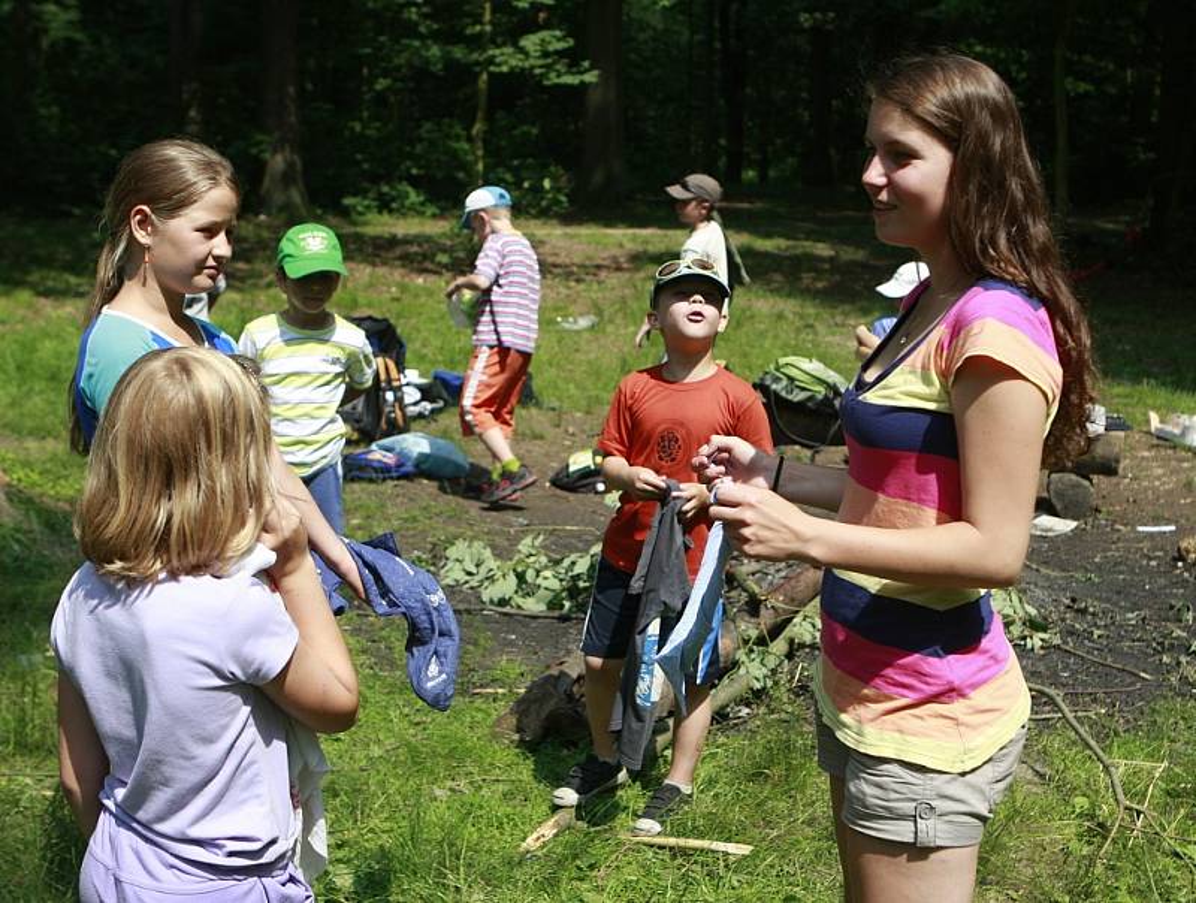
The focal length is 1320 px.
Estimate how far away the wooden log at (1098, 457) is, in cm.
860.2
